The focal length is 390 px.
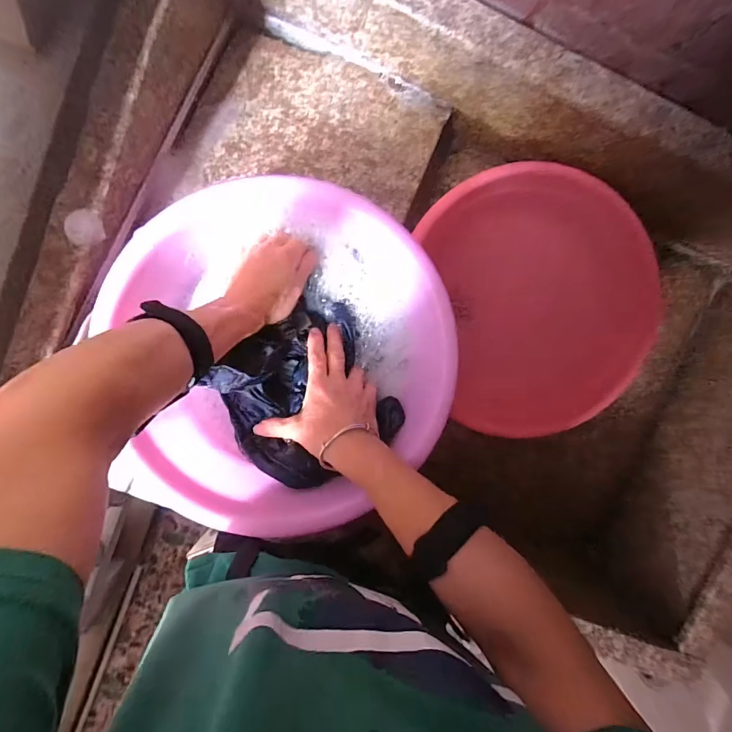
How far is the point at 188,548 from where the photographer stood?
0.54 meters

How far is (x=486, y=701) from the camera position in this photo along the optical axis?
201mm

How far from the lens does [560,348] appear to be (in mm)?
623

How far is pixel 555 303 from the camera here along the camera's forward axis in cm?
63.0

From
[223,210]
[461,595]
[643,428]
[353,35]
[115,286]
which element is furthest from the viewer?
[643,428]

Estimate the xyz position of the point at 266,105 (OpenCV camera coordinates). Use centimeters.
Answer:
(-12.5, -32.8, 48.7)

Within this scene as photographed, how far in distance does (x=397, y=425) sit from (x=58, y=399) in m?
0.29

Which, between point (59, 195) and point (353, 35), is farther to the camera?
point (353, 35)

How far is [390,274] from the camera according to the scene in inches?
16.60

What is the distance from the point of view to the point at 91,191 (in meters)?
0.38

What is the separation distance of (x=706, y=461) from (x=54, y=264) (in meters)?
0.88

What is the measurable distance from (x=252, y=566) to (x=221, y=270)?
311mm

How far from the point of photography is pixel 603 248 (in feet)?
1.75

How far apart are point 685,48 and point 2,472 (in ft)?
1.85

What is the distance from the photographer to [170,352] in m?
0.26

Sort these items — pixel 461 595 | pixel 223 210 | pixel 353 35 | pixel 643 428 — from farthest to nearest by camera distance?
pixel 643 428, pixel 353 35, pixel 223 210, pixel 461 595

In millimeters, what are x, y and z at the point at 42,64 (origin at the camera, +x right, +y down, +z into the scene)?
(-315, -294, 376)

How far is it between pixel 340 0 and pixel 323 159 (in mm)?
156

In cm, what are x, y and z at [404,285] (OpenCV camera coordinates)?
(4.1, -8.7, 41.8)

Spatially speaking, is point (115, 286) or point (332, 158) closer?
point (115, 286)

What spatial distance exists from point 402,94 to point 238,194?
0.28 m

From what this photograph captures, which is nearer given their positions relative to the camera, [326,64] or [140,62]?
[140,62]

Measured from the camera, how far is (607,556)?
0.59m
